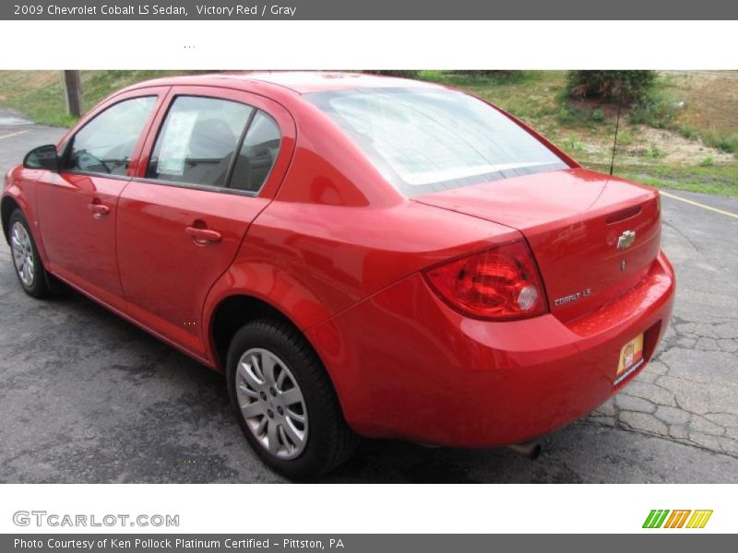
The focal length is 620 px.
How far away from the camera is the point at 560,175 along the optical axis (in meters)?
2.78

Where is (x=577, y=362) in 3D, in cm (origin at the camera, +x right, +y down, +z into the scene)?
(70, 29, 210)

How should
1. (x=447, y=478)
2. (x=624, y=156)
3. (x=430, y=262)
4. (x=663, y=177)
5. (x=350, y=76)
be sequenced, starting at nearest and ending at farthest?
(x=430, y=262)
(x=447, y=478)
(x=350, y=76)
(x=663, y=177)
(x=624, y=156)

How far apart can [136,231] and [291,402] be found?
1306 mm

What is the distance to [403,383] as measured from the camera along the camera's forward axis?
2.09 metres

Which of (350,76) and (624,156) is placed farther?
(624,156)

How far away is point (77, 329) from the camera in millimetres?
4102

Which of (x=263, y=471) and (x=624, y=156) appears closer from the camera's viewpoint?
(x=263, y=471)

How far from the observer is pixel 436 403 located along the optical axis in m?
2.05

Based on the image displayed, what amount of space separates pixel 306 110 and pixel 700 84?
61.3 ft

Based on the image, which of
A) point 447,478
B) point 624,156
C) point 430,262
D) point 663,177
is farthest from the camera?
point 624,156

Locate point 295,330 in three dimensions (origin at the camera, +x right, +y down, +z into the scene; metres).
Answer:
(-0.28, 0.21, 2.41)

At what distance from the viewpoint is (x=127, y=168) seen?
3355mm

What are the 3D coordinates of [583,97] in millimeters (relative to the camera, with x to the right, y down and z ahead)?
(6019, -5035, 17438)

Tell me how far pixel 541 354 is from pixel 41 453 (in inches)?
87.7

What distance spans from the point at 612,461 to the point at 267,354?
159cm

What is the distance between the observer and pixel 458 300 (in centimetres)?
200

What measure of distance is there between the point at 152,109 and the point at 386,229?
6.04ft

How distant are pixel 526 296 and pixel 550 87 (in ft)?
60.6

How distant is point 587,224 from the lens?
2230mm

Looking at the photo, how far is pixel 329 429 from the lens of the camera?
7.77ft

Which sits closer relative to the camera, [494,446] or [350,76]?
[494,446]

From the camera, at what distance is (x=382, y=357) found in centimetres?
210
